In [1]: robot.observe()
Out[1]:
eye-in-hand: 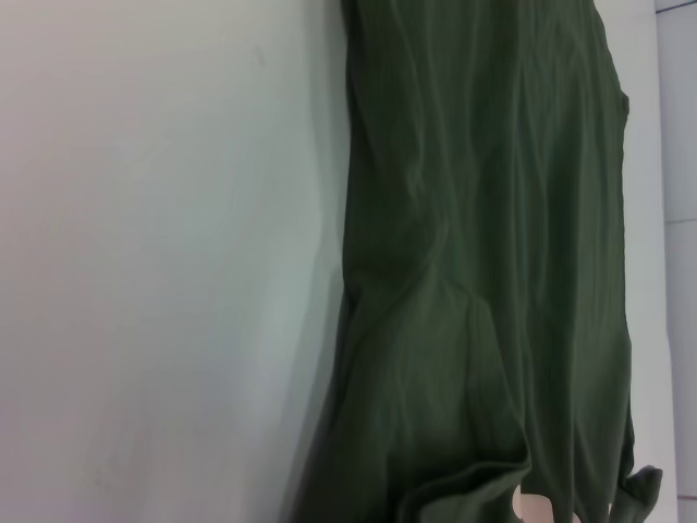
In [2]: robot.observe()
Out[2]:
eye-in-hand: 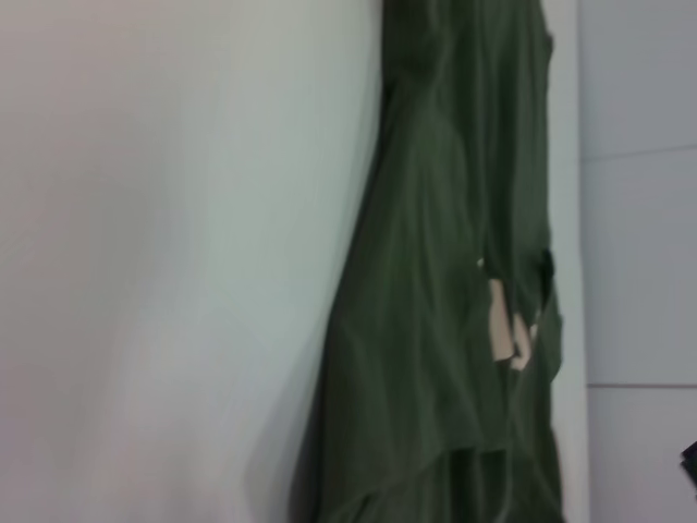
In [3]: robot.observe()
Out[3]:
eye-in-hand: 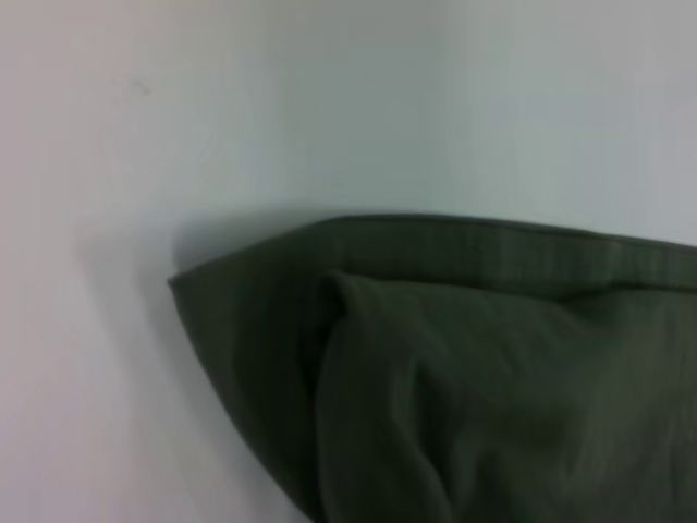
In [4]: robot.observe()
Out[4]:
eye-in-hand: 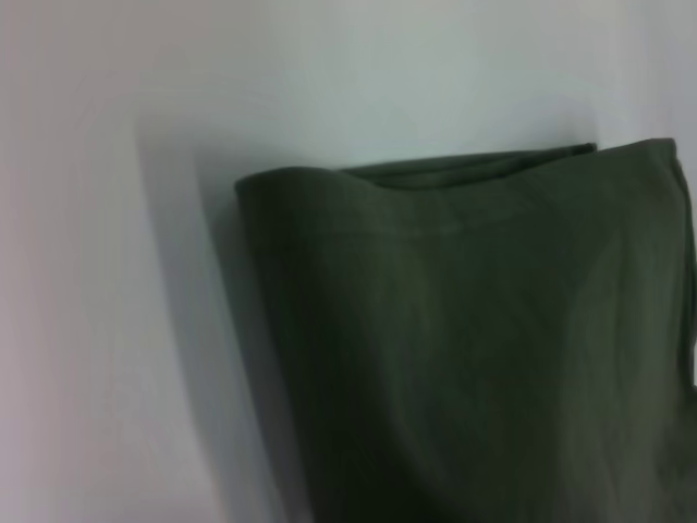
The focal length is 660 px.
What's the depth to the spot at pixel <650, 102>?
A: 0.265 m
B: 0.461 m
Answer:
B
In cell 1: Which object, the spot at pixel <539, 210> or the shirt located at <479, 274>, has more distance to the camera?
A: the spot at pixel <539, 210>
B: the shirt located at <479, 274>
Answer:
A
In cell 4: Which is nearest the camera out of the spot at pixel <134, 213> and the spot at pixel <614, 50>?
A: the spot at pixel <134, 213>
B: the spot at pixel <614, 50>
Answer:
A
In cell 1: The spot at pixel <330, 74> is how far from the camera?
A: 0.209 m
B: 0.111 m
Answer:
A
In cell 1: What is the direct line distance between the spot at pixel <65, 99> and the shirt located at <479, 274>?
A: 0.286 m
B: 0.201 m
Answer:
B
